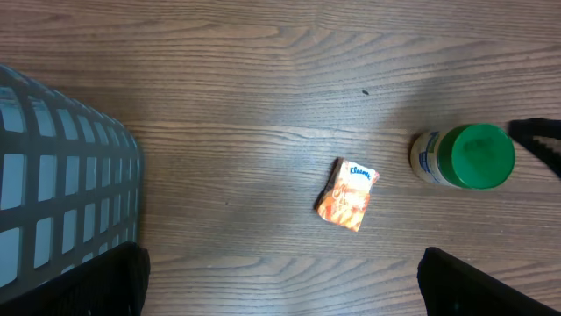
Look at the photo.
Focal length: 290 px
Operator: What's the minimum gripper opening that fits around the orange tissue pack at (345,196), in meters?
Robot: about 0.05 meters
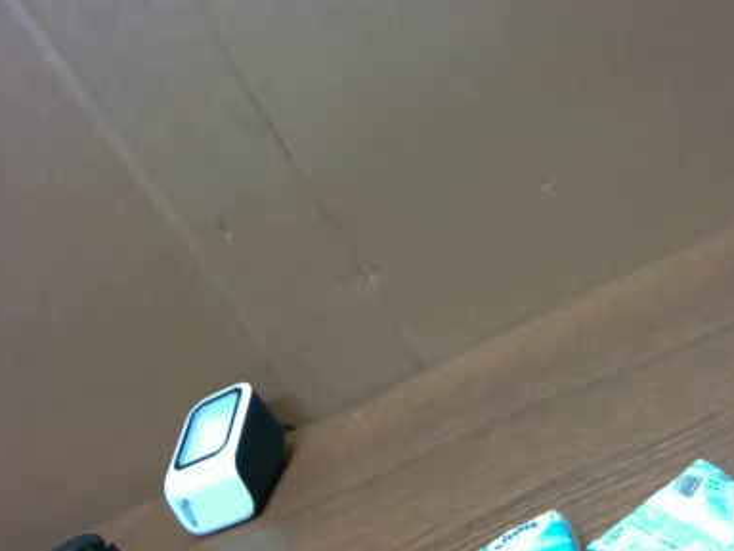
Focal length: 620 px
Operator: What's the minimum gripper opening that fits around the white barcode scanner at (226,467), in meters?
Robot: about 0.12 meters
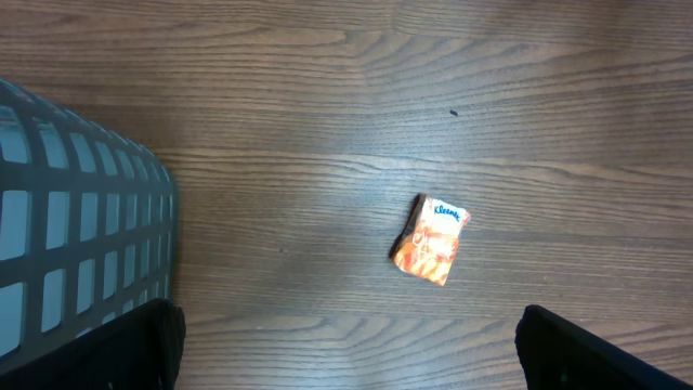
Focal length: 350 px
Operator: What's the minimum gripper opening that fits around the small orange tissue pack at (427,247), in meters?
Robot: about 0.05 meters
